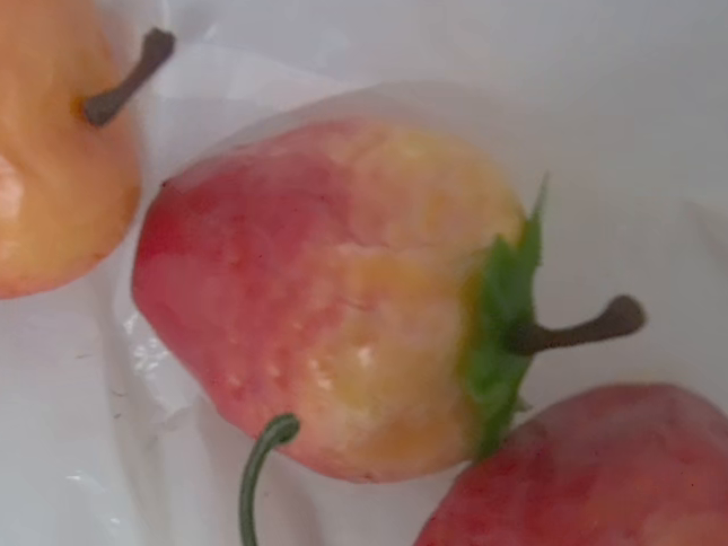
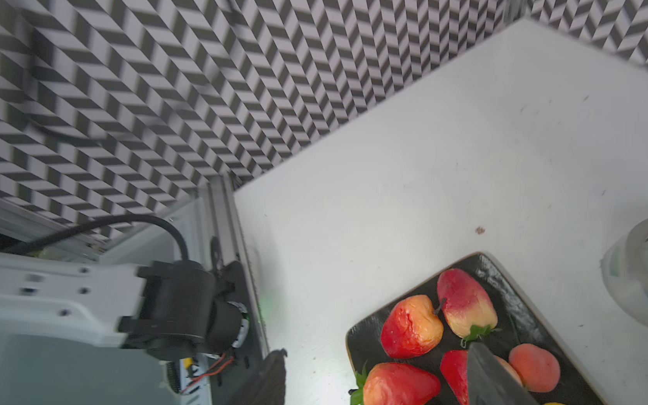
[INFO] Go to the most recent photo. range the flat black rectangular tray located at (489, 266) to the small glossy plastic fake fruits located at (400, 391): 169 mm
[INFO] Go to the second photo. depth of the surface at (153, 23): 392 mm
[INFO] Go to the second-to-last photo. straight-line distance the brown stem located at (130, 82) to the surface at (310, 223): 50 mm
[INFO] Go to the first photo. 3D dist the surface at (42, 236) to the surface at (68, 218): 6 mm
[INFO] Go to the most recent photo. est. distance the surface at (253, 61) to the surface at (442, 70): 365 mm
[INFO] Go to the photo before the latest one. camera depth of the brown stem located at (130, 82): 149 mm
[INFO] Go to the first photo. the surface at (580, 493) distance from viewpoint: 110 mm
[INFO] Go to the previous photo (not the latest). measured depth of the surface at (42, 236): 134 mm
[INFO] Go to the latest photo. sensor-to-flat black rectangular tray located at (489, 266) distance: 287 mm
